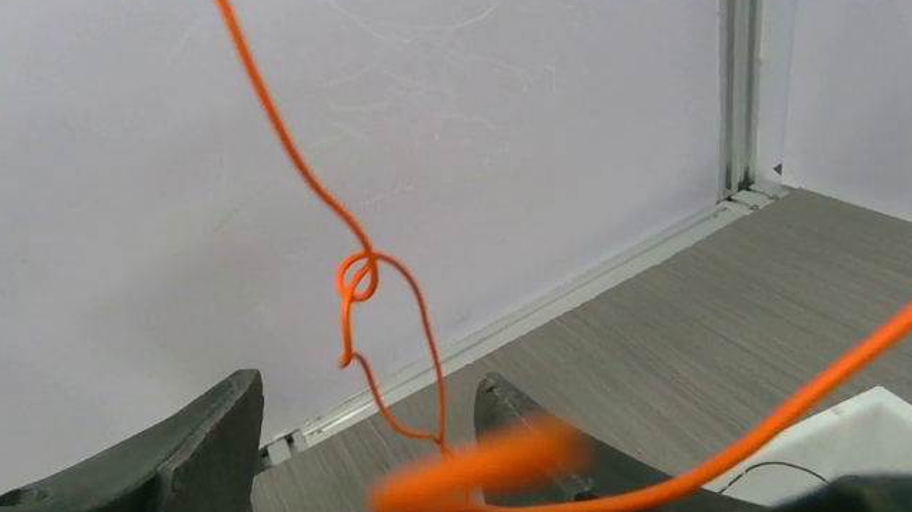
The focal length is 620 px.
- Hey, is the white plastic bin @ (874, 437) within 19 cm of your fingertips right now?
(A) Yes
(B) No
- (B)
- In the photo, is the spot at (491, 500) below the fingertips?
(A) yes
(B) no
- (A)
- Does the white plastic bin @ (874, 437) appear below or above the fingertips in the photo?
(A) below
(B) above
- (A)
